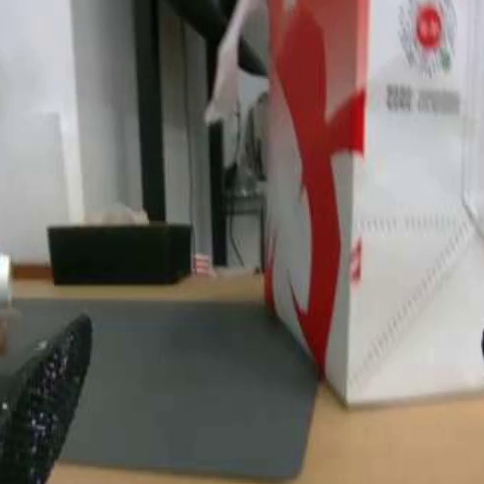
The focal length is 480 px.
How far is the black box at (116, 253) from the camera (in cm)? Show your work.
Actual size ≈ 23.9 cm
Opposite edges: (50, 253), (190, 253)
Size in pixels = 190 - 50 = 140 px
Depth = focal length · actual size / size in pixels = 480 · 23.9 / 140 = 81.9 cm
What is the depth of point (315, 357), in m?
0.400
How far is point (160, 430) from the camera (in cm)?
32.7
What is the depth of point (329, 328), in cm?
36.8
